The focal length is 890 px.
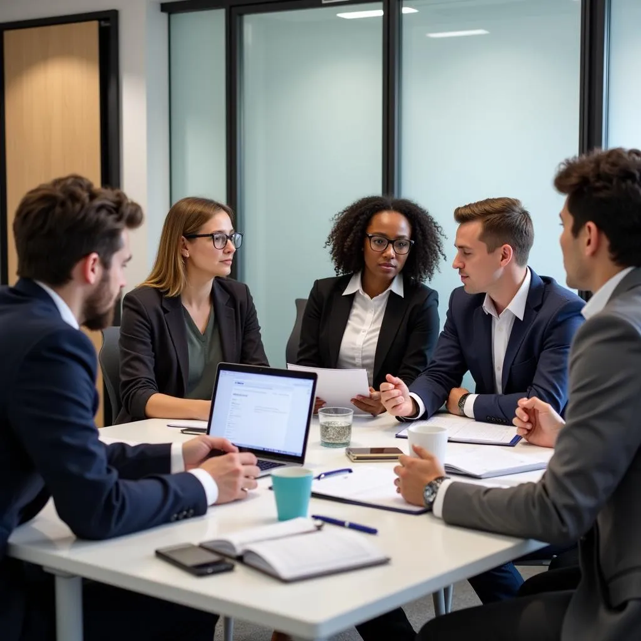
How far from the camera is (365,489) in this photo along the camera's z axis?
1975 millimetres

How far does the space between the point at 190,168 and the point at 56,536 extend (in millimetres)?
4053

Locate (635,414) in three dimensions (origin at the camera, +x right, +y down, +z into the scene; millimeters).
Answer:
(551, 164, 1560)

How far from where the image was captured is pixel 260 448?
218 cm

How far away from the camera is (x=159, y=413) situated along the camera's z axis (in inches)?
112

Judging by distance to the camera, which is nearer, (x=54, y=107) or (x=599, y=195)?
(x=599, y=195)

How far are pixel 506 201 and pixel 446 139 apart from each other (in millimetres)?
1785

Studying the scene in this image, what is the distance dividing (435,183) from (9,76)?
293 cm

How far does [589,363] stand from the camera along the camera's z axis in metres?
1.58

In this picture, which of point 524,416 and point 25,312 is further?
point 524,416

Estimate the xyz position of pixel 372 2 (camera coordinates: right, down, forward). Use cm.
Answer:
(28, -173, 485)

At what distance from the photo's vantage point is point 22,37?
5688mm

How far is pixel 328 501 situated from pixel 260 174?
3658mm

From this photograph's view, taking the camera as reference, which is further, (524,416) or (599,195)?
(524,416)

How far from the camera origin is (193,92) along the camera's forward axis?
5461 mm

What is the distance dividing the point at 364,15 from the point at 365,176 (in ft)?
2.86

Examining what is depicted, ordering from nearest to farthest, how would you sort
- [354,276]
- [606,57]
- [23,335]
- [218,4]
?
[23,335]
[354,276]
[606,57]
[218,4]

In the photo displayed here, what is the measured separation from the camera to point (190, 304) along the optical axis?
322cm

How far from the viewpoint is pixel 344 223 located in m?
3.70

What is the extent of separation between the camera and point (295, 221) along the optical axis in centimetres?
523

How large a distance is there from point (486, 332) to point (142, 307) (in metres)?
1.17

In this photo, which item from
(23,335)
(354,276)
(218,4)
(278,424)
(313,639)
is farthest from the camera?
(218,4)

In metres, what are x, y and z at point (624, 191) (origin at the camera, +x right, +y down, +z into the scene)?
(0.58, -0.25, 1.69)
